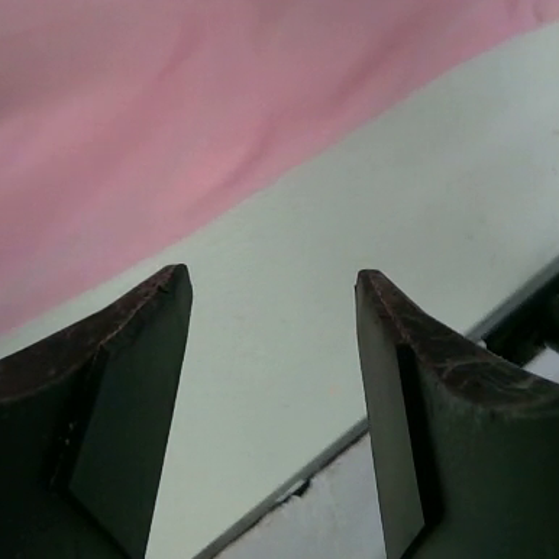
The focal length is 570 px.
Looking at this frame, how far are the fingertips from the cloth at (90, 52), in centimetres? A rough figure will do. 12
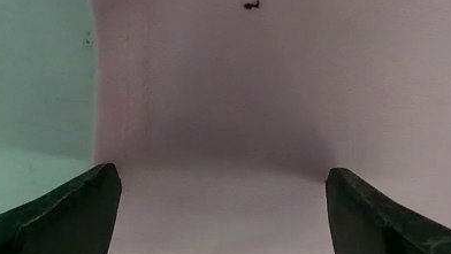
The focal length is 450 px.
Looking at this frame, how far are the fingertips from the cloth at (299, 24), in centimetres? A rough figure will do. 6
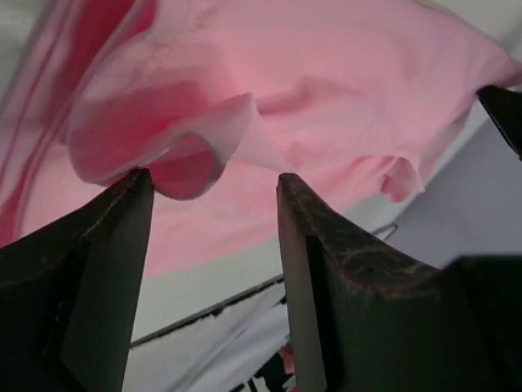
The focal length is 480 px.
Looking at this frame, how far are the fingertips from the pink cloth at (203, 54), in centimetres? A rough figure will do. 4
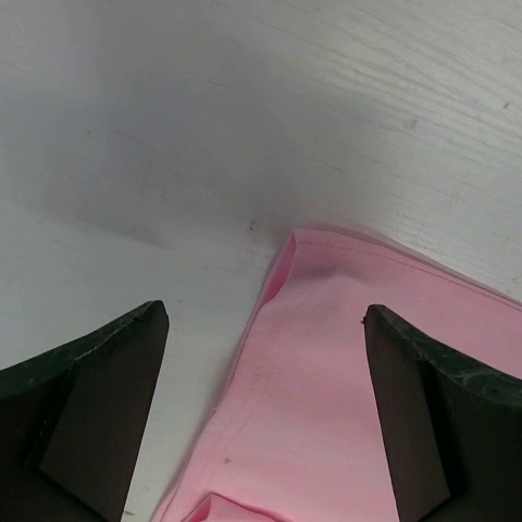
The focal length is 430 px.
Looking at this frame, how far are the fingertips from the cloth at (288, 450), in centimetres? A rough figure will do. 11
